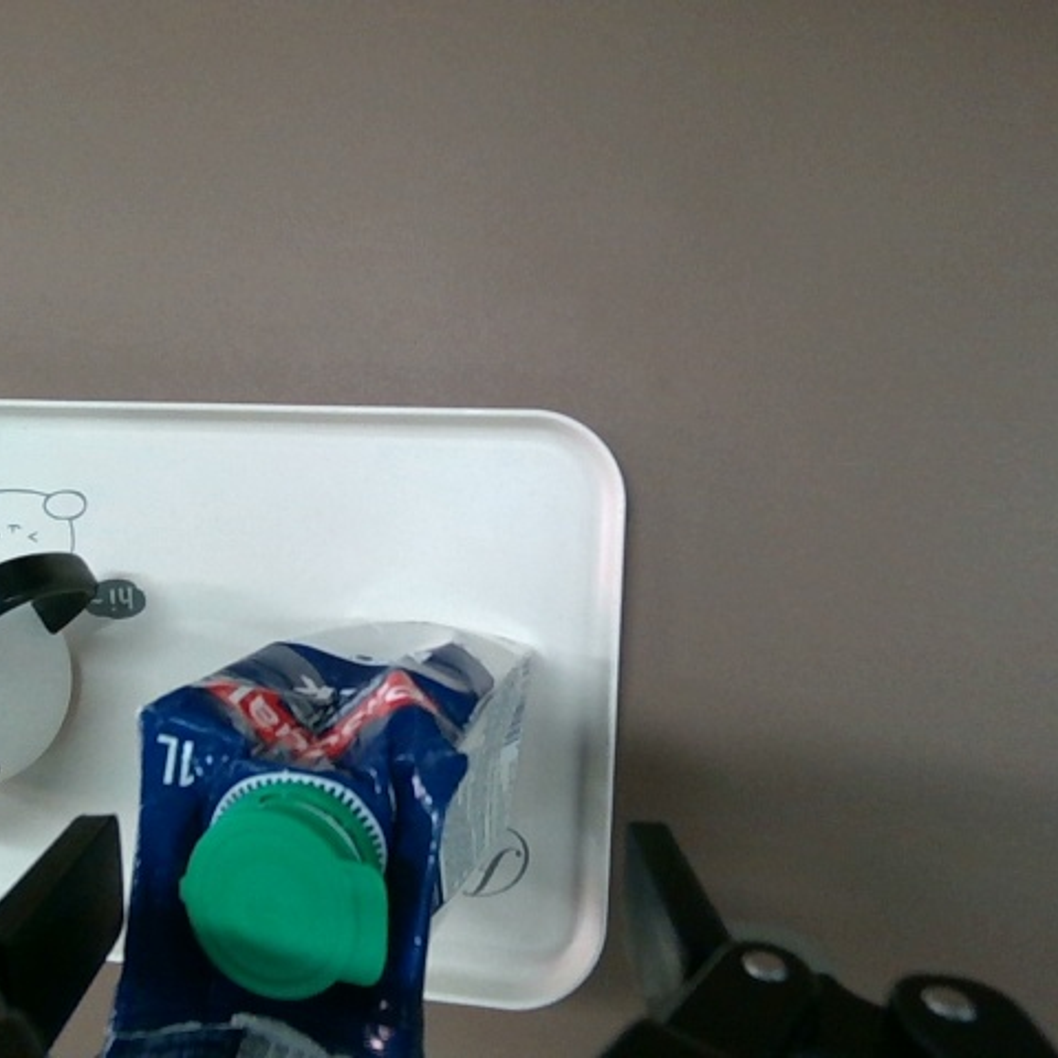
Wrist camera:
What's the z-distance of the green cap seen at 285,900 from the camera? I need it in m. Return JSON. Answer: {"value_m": 0.132}
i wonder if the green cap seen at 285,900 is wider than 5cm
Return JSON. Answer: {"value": false}
